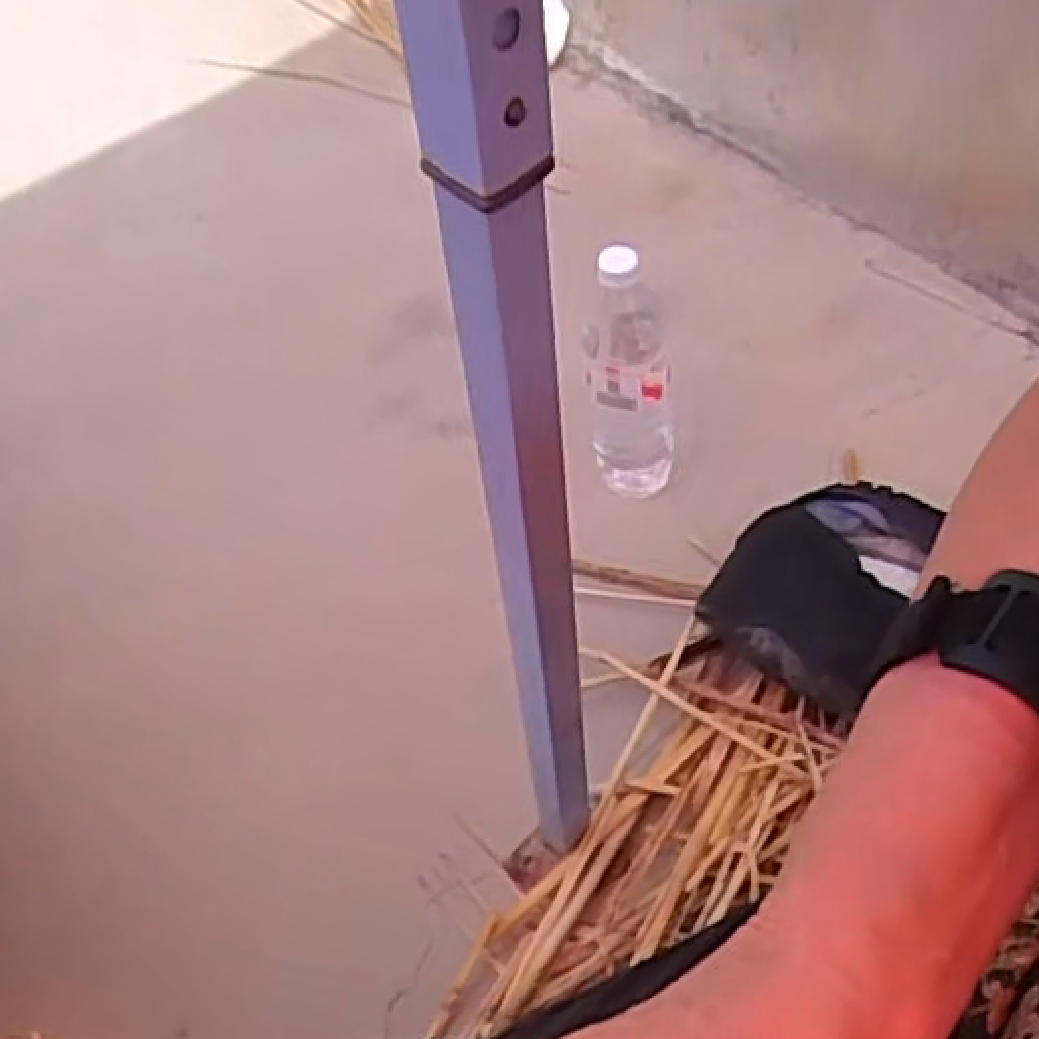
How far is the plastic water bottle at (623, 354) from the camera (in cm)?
98.4
